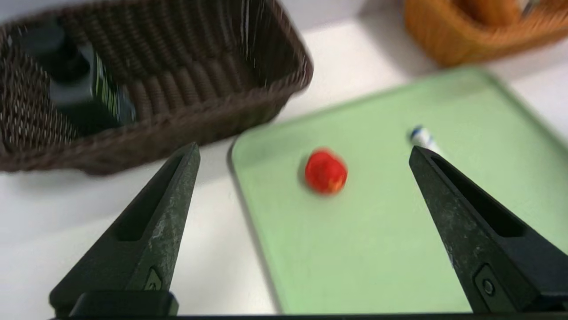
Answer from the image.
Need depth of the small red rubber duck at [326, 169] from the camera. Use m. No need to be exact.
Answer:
about 0.30 meters
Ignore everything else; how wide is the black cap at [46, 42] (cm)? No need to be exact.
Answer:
about 3 centimeters
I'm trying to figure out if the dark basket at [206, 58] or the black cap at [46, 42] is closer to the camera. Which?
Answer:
the black cap
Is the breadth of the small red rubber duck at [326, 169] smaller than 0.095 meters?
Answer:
yes
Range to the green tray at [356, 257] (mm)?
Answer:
about 286 millimeters
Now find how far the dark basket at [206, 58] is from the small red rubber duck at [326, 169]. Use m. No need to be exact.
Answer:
about 0.24 meters
